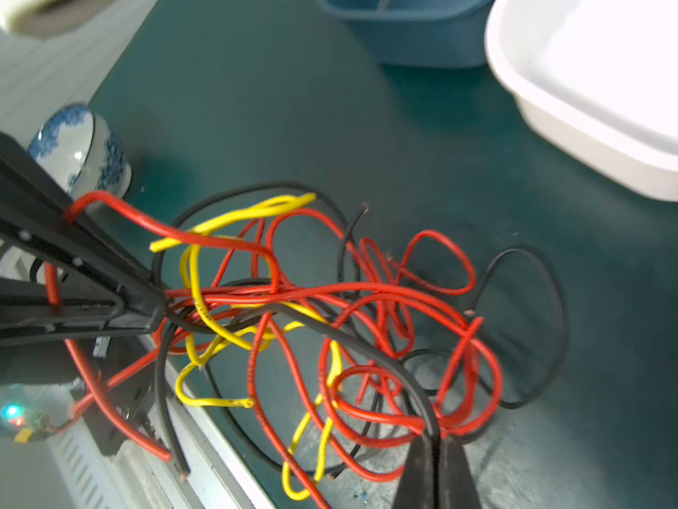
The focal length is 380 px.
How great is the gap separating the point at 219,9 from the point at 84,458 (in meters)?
0.450

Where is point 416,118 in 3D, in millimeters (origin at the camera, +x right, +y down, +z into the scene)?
(62, -101, 291)

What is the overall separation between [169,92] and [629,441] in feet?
1.768

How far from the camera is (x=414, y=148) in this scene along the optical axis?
0.936 ft

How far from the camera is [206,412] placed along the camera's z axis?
1.101 feet

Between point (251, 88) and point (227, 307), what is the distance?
294 millimetres

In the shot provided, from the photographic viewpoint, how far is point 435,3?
0.305 meters

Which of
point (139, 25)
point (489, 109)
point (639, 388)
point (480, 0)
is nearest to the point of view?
point (639, 388)

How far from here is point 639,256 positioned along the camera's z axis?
0.591ft

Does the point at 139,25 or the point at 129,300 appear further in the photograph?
the point at 139,25

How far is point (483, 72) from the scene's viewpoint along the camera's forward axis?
26.6 centimetres

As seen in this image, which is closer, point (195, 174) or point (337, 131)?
point (337, 131)

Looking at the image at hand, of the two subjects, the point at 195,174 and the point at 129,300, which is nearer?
the point at 129,300

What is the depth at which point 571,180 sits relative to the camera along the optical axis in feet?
0.694

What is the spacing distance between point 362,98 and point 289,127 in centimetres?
7.7

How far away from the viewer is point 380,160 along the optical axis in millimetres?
300

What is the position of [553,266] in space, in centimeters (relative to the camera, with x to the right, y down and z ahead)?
(12.9, 0.7, 20.7)

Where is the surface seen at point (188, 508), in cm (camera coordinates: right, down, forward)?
(-10.3, 17.2, 32.0)

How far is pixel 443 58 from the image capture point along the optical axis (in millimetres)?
261

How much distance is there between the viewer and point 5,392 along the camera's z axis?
1.352 feet

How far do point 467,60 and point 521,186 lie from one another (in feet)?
0.312

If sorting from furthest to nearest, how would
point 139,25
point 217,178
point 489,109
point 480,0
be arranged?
1. point 139,25
2. point 217,178
3. point 489,109
4. point 480,0

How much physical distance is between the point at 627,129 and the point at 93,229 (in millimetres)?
270
